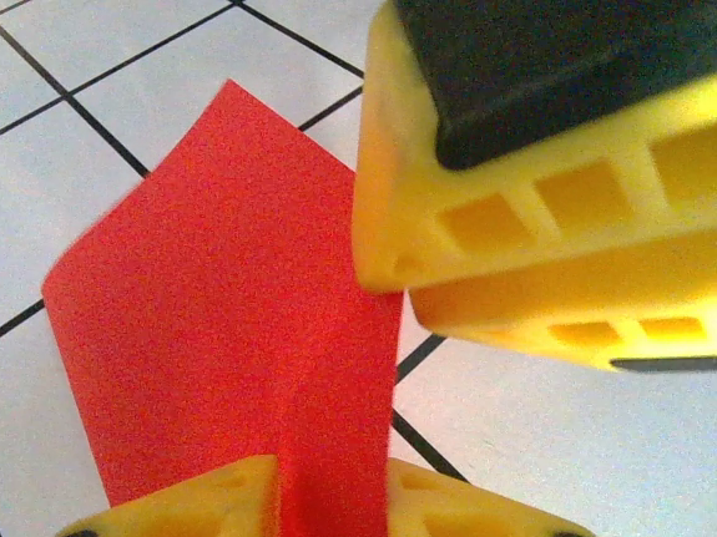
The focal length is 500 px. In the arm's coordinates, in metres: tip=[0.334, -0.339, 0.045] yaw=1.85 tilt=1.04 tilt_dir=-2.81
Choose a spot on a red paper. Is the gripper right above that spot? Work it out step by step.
Red paper: at (222, 339)
Going straight down, the gripper lands at: (333, 515)
Error right in the picture ≈ -0.032 m
Error up in the picture ≈ 0.048 m
Picture right, in the arm's axes = (cos(yaw), sin(yaw)) = (cos(1.85), sin(1.85)) = (-0.276, 0.961)
Picture up, in the arm's axes = (-sin(yaw), cos(yaw)) = (-0.961, -0.276)
Move = error right × picture right + error up × picture up = -0.032 × (-0.276, 0.961) + 0.048 × (-0.961, -0.276) = (-0.037, -0.044) m
Goal = tip + move = (0.334, -0.339) + (-0.037, -0.044) = (0.297, -0.383) m
Distance to move = √((-0.037)² + (-0.044)²) = 0.057 m
Lined up (within 0.02 m)? 0.057 ≥ 0.02, so no
